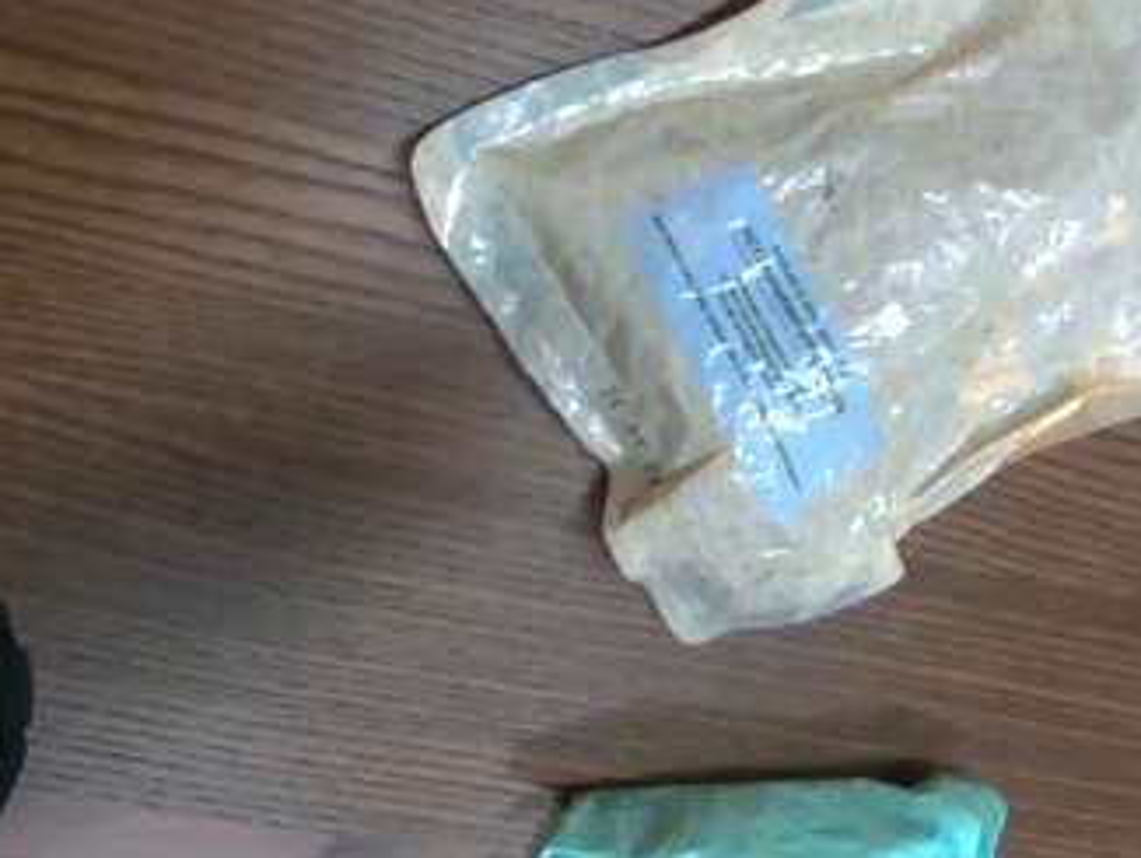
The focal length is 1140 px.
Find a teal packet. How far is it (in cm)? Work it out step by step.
Location: (803, 835)
Edge pixels: (554, 833), (999, 833)
Span in pixels = 999 - 554 = 445 px
True span ≈ 11.3 cm
Distance from the camera = focal length × true span / span in pixels = 1140 × 11.3 / 445 = 28.9 cm
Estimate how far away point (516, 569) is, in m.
0.276
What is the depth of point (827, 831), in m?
0.275
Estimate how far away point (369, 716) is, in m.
0.271
